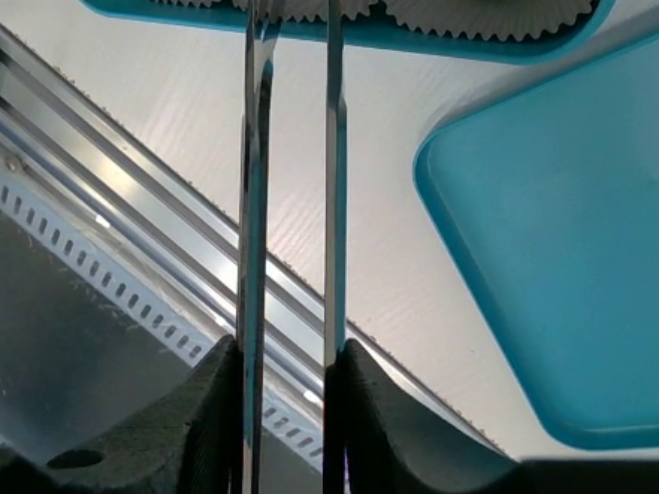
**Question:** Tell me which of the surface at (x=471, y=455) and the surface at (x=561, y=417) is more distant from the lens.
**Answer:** Probably the surface at (x=561, y=417).

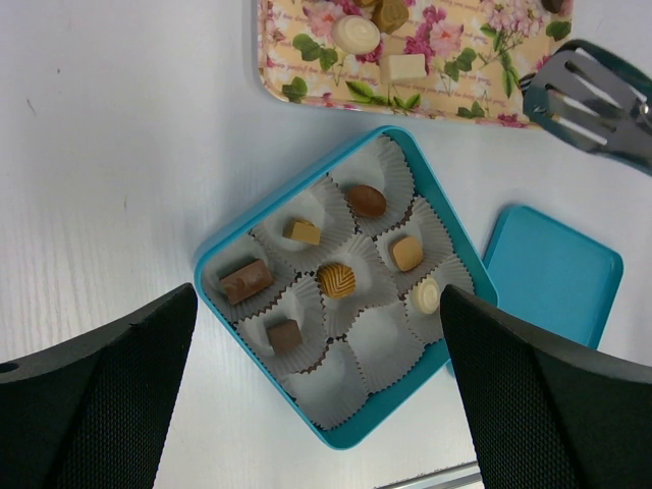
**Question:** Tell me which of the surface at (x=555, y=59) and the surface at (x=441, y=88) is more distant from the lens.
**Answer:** Probably the surface at (x=441, y=88).

